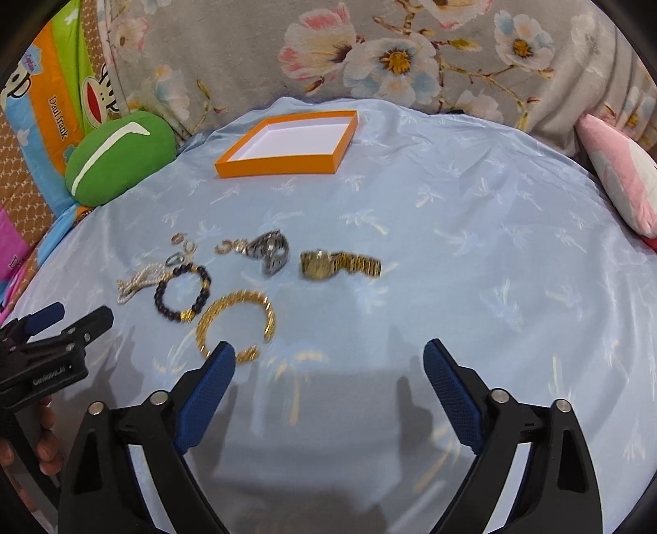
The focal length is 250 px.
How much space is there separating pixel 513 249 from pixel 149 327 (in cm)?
34.0

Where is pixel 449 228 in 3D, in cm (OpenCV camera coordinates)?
(11.8, -4.7, 22.8)

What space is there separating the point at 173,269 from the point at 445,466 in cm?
27.2

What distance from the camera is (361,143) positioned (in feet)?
1.343

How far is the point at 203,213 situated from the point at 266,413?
0.882ft

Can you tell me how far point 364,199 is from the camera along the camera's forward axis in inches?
10.99

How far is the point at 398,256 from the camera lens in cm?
20.7

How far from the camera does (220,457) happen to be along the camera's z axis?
10.5 centimetres

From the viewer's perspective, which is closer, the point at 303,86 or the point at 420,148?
the point at 420,148

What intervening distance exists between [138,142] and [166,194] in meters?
0.307

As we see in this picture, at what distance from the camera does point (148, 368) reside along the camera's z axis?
0.146 m

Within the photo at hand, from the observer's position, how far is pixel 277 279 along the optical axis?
0.200m

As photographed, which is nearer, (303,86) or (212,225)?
(212,225)

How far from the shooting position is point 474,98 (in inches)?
16.57

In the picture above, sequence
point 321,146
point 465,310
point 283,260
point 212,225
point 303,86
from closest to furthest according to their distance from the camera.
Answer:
point 465,310, point 283,260, point 212,225, point 321,146, point 303,86

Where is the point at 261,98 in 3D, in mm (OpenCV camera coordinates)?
(-172, -443, 505)

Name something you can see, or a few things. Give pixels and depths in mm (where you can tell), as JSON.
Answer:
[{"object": "pink pillow", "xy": [620, 169]}, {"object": "black bead bracelet", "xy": [183, 294]}, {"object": "green cushion", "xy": [119, 158]}, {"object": "gold bangle", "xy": [236, 321]}, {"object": "silver watch", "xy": [271, 251], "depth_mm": 197}, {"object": "gold watch", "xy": [339, 263], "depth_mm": 196}]

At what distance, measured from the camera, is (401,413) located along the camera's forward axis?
11.9cm
